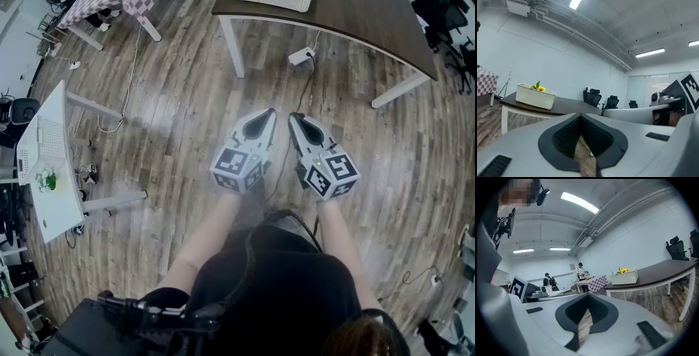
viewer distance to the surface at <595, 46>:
238 cm
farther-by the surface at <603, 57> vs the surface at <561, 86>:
86 cm
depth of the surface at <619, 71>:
382 cm
